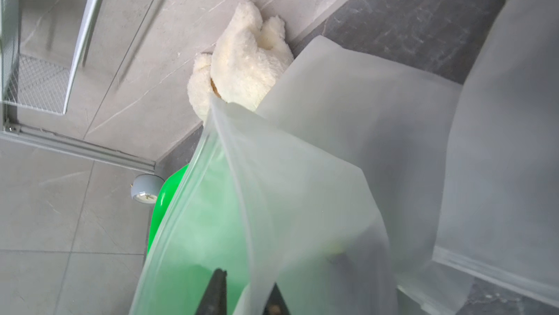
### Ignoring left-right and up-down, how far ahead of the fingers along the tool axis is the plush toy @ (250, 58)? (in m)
0.28 meters

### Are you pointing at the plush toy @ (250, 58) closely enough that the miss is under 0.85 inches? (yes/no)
No

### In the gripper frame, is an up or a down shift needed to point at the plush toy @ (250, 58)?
Up

